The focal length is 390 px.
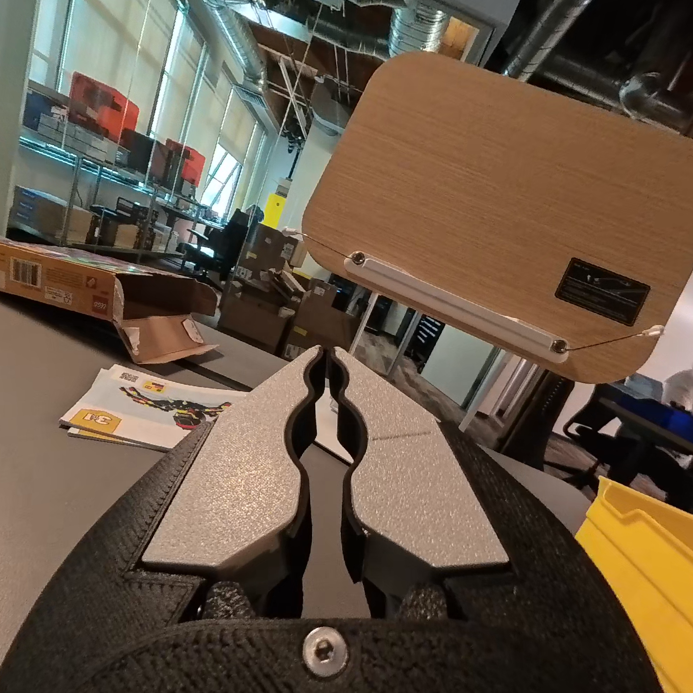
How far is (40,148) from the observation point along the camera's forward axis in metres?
3.332

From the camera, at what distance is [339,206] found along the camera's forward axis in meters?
0.397

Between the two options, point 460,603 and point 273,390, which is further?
point 273,390

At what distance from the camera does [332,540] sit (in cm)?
23.3

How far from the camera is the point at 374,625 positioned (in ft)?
0.162

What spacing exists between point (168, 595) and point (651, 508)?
28.9cm

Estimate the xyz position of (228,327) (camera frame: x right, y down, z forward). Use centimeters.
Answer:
(-89.3, -11.6, 287.7)

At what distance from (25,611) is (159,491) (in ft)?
0.381

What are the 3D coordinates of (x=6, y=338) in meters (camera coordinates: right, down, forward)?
(-0.271, -0.004, 0.297)

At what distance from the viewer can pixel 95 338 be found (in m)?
0.364

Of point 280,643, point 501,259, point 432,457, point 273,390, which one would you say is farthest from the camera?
point 501,259

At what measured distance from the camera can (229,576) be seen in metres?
0.059

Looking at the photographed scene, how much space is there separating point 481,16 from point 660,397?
233.5 centimetres

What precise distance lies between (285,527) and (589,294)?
0.380 m

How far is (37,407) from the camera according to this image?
0.234 metres

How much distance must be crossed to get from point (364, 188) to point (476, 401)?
1.363 meters

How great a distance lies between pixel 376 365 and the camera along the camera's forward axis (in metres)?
4.661

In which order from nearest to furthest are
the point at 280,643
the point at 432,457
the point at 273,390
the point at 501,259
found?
the point at 280,643, the point at 432,457, the point at 273,390, the point at 501,259

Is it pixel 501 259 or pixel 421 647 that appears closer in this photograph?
pixel 421 647

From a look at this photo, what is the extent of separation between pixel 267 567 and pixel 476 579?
0.036 metres

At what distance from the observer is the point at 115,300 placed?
0.335 m

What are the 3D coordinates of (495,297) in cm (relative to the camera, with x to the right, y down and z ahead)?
(13.6, -4.1, 36.8)

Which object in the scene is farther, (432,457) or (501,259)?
(501,259)
